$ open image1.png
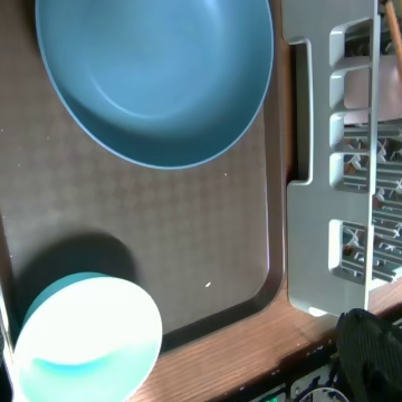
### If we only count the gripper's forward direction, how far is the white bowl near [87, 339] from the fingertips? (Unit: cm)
17.3

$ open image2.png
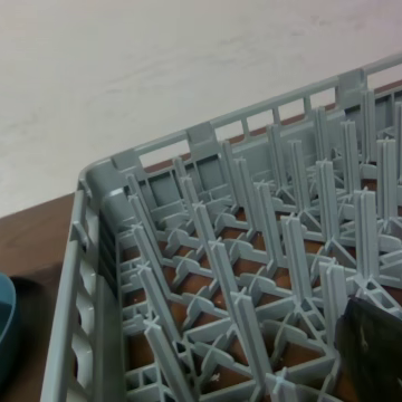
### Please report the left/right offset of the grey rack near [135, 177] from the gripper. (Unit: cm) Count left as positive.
2.6

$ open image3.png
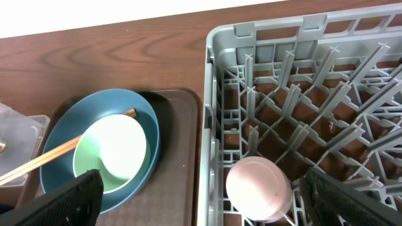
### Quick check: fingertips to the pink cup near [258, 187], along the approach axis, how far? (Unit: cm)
7.6

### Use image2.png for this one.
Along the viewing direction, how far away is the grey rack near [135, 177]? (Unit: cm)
43.8

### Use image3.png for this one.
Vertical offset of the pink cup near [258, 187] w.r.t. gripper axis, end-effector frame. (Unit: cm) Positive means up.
-7.6

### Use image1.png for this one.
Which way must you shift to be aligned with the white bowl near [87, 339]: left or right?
left

